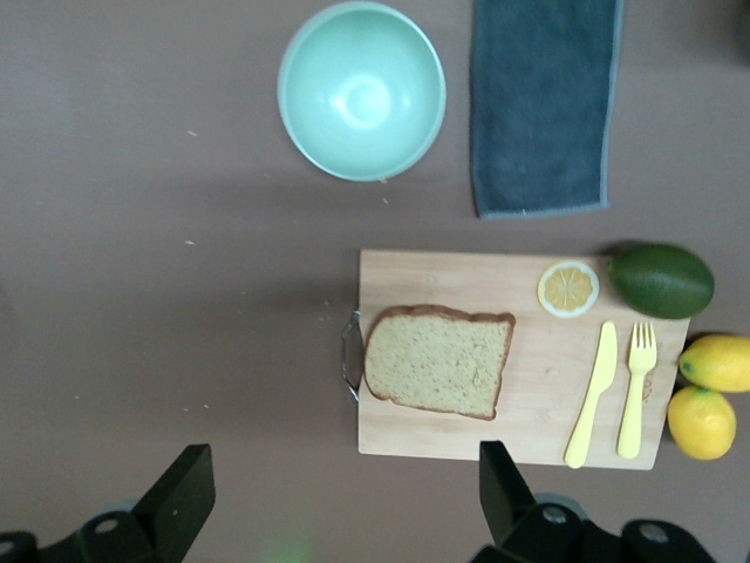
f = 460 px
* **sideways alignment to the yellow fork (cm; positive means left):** -27.9
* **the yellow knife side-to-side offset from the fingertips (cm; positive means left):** -24.7
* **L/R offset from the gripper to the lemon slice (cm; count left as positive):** -20.0
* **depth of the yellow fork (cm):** 45.2
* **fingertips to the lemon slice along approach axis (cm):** 27.9
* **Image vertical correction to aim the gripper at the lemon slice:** up
